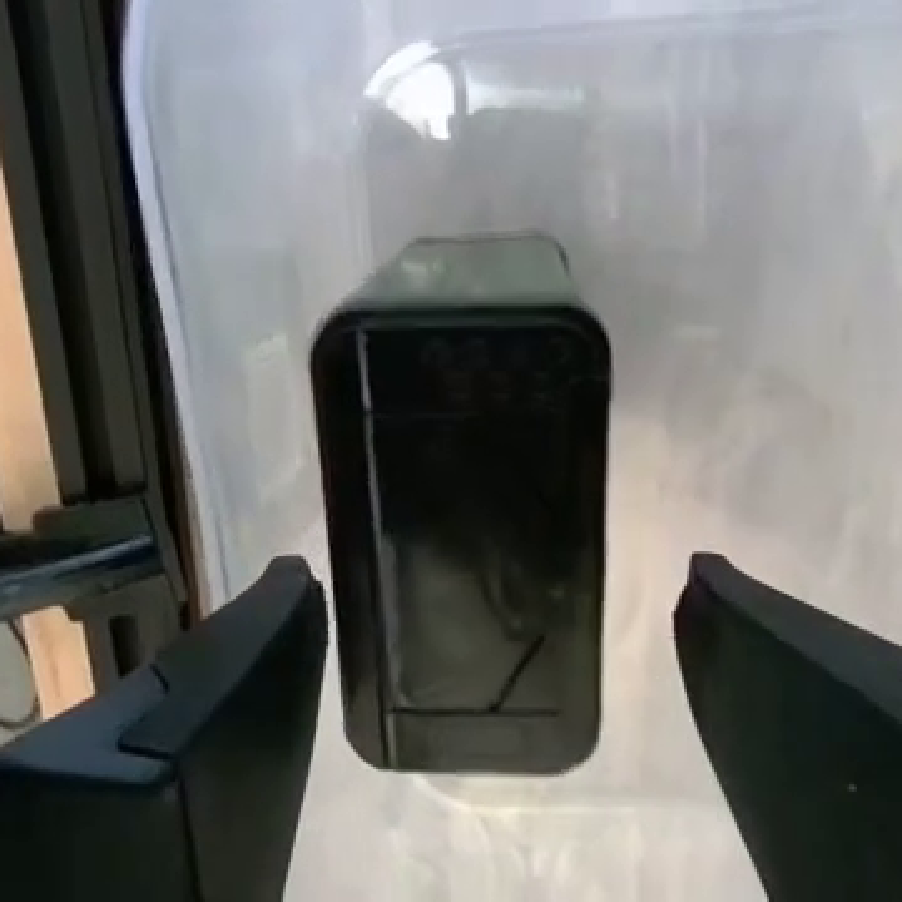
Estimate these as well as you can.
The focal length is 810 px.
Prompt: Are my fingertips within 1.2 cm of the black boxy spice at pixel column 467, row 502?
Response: no

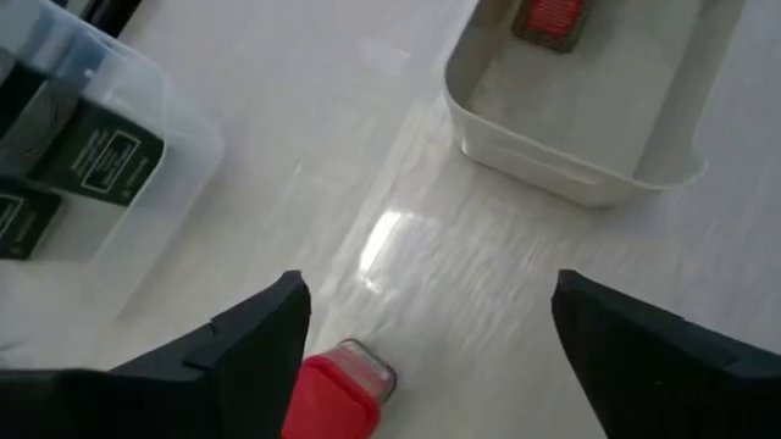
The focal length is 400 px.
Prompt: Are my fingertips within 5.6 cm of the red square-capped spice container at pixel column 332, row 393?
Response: no

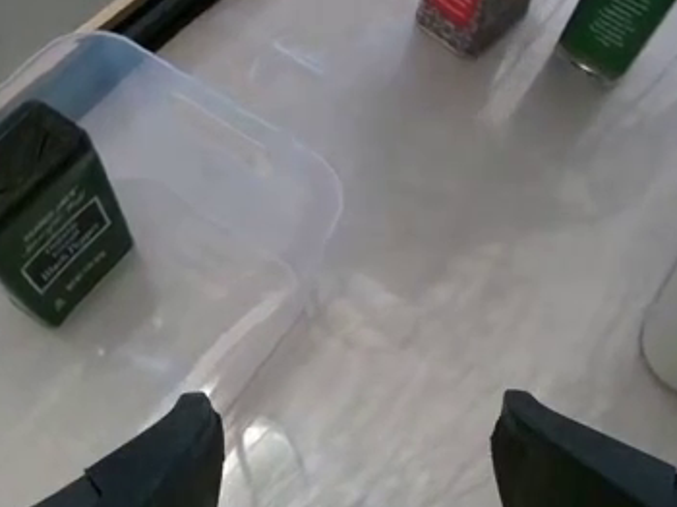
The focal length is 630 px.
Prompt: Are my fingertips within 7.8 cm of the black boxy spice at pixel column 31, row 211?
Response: no

